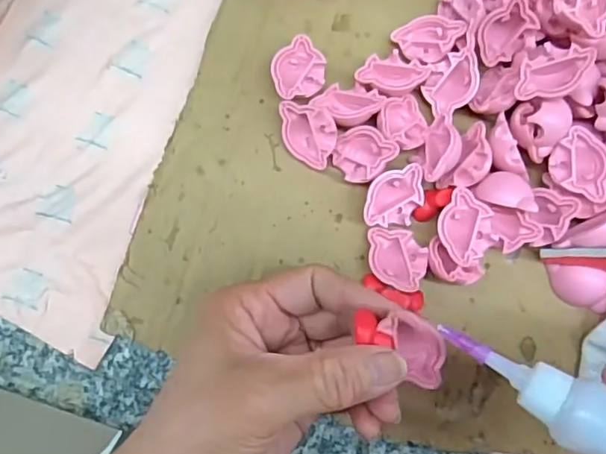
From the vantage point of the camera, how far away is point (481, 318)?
301 millimetres

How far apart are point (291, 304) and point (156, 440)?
3.05 inches

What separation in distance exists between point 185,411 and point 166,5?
0.728 feet

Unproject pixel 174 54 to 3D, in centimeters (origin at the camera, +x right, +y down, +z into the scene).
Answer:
(-7.2, -9.7, 31.4)

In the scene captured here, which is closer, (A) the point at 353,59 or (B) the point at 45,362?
(B) the point at 45,362

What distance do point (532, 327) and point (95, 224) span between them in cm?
23.3

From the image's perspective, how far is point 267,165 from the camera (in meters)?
0.302

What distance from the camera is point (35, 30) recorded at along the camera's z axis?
31.1 cm

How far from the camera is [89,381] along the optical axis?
28.3cm

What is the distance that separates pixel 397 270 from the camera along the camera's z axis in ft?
0.945

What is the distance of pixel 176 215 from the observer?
29.5 cm

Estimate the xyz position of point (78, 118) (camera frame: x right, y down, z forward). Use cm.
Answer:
(-12.2, -5.9, 30.4)

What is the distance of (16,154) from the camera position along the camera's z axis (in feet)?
0.981

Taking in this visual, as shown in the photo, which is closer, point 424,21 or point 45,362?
point 45,362

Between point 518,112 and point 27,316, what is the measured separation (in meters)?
0.272

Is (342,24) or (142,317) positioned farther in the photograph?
(342,24)

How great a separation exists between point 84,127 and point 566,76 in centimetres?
24.9

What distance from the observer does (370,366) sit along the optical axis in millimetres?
218

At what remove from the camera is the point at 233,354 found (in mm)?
233

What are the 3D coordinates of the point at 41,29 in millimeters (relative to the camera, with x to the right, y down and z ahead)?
(-147, -111, 312)

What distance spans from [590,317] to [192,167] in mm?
220
